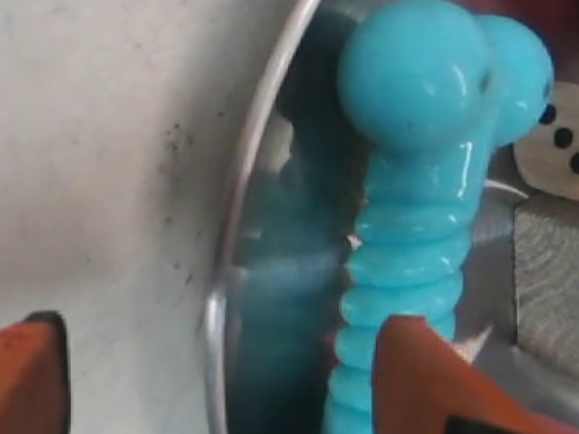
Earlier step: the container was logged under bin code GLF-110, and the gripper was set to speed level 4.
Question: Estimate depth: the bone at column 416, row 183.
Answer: 15.5 cm

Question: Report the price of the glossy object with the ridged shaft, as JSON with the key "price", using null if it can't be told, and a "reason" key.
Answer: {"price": null, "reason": "The photo shows no price tag or label, so the price can't be told."}

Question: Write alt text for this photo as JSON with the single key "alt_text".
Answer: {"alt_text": "Close-up from a gripper camera of a ridged toy in a shiny metal container, with other small items beside it."}

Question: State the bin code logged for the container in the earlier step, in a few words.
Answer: Bin code GLF-110.

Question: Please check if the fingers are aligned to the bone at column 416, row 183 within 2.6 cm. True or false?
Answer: false

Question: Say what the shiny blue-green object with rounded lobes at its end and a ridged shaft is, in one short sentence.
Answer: It looks like a toy bone, probably a dog chew.

